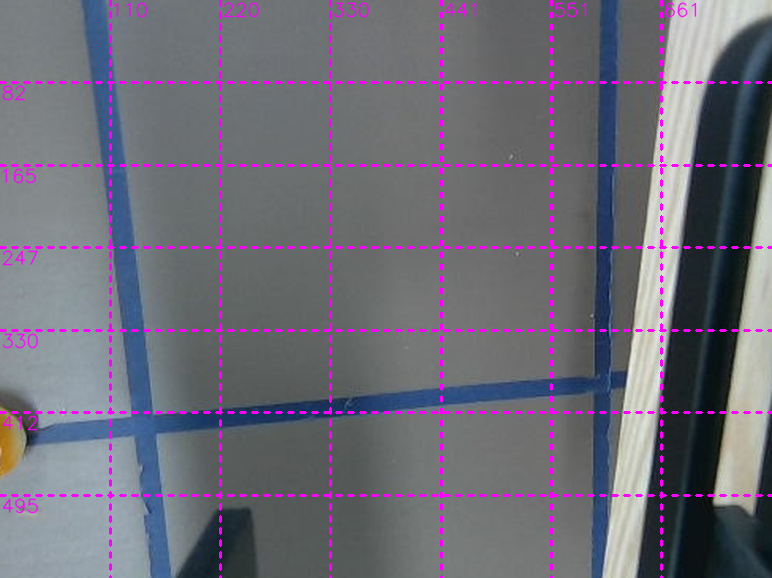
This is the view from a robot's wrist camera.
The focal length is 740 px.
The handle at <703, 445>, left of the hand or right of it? right
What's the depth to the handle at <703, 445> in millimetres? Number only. 131
